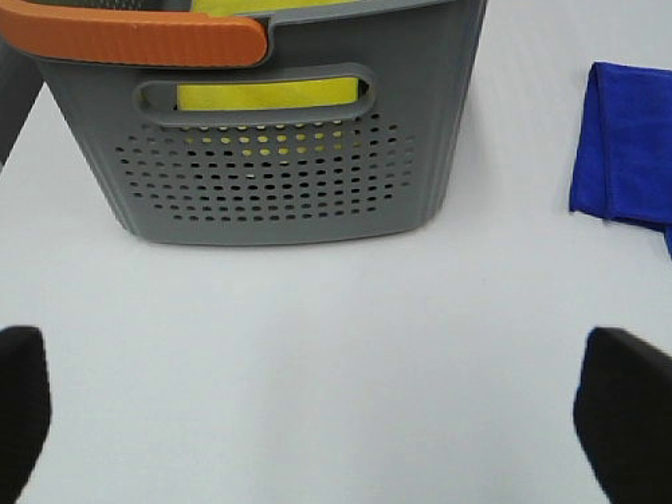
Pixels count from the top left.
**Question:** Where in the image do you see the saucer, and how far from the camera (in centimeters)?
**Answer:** no saucer visible

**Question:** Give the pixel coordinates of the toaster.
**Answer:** no toaster visible

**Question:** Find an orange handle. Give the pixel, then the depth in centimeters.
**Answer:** (118, 32), 27.0 cm

